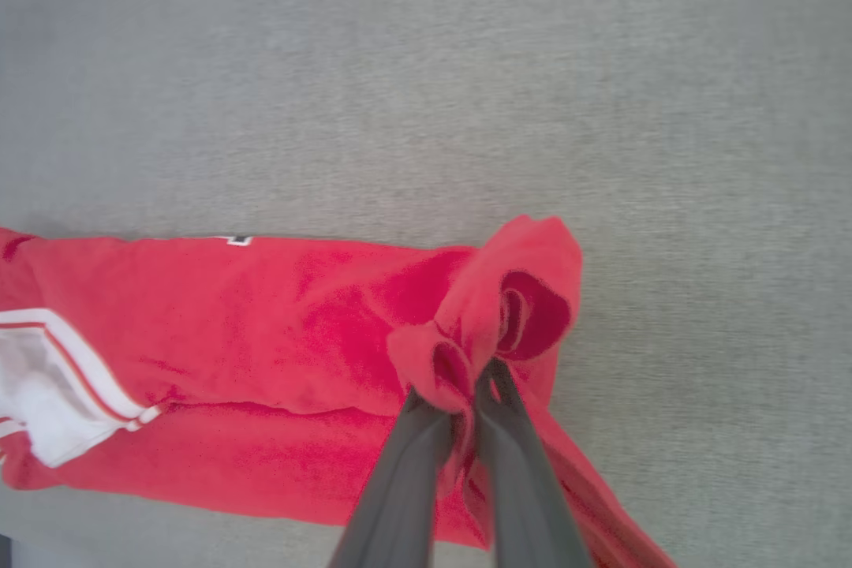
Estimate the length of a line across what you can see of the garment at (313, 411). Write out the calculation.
Real size: about 13.4 cm
Edges: (313, 240), (313, 521)
Apparent size = 521 - 240 = 281 px
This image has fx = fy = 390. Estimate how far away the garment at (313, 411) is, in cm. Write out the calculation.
Depth = focal length * real size / apparent size = 390 * 13.4 / 281 = 18.6 cm
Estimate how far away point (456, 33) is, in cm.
18.0
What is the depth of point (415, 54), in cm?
18.4
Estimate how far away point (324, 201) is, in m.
0.190
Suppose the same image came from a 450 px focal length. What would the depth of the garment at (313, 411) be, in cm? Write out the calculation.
Depth = focal length * real size / apparent size = 450 * 13.4 / 281 = 21.5 cm
